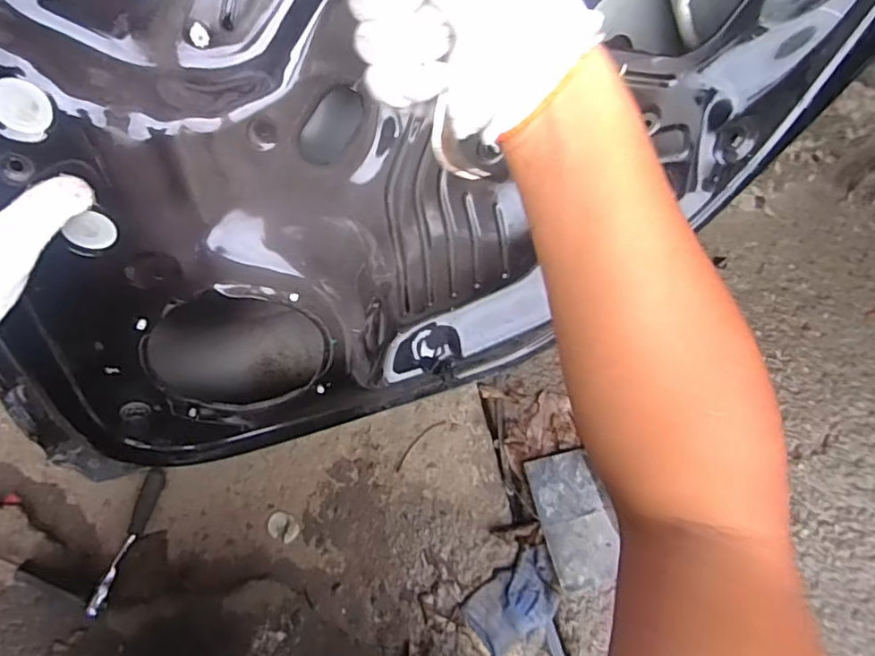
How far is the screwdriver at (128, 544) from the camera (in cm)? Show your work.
Opposite edges: (161, 468), (92, 619)
Real span across the line of sight ~ 18.0 cm
Apparent span = sqrt((161 - 92)**2 + (619 - 468)**2) = 166 px
Focal length ~ 580 px
Distance = focal length * real span / apparent span = 580 * 18.0 / 166 = 62.9 cm
